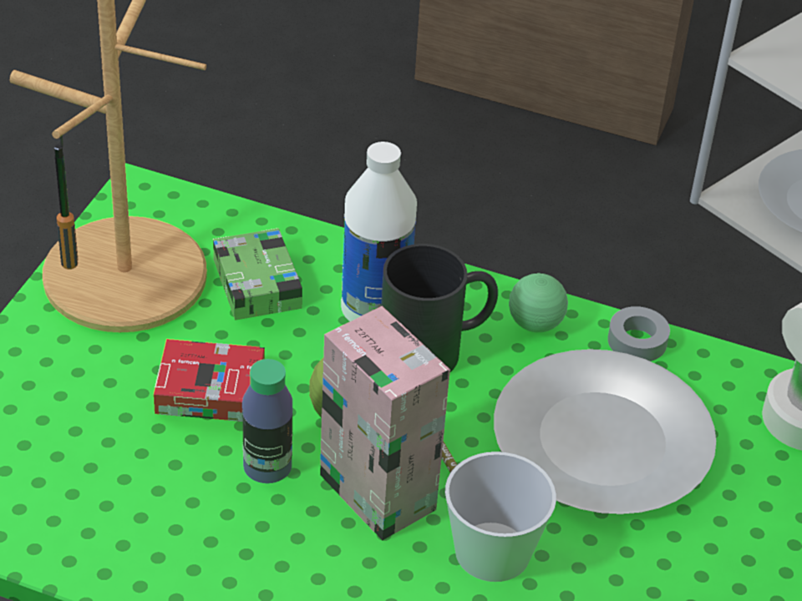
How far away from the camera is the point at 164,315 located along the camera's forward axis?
1752mm

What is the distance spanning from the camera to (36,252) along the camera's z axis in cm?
275.6

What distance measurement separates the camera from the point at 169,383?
166.6cm

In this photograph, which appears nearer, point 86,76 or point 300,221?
point 300,221

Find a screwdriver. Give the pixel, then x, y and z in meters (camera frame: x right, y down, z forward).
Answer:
[64,216], at (-0.295, -0.074, 1.616)

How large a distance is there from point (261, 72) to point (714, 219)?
0.804 meters

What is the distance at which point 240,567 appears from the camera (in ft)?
5.095

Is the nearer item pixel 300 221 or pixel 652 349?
pixel 652 349

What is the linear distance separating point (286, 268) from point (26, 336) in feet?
0.837

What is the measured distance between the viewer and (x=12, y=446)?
1.639 meters

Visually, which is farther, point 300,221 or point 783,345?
point 783,345

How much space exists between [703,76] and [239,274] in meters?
1.589

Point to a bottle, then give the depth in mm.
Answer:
(374,228), 1681 mm

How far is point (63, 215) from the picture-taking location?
1.615 meters

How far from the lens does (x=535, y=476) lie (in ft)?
5.094

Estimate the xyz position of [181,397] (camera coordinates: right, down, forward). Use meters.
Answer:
(-0.197, 0.088, 1.657)

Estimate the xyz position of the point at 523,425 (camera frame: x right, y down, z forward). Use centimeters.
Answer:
(11.1, 11.4, 167.4)

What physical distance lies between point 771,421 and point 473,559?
13.12 inches

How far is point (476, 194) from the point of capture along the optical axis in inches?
114.38
